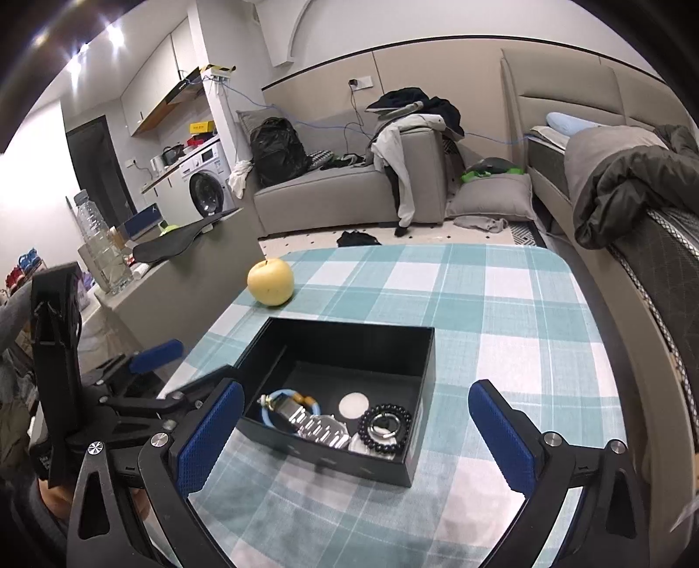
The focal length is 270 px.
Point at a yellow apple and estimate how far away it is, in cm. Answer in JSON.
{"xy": [269, 281], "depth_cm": 38.7}
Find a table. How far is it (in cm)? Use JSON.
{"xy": [503, 306], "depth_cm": 31.1}
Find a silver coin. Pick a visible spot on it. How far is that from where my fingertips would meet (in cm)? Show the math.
Where the fingertips would meet: at (360, 377), depth ≈ 12.9 cm
Silver coin: at (355, 404), depth ≈ 25.1 cm
Forward = object depth − fingertip depth = 25.1 − 12.9 = 12.2 cm
Right of the fingertips ≈ -0.3 cm
Down from the fingertips ≈ 6.3 cm
Straight-line distance = √(forward² + right² + down²) = √(12.2² + (-0.3)² + 6.3²) = 13.7 cm
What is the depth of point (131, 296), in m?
0.33
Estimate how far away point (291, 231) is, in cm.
173.7
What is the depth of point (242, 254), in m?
0.54
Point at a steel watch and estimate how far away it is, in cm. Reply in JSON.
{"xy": [319, 426], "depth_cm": 22.0}
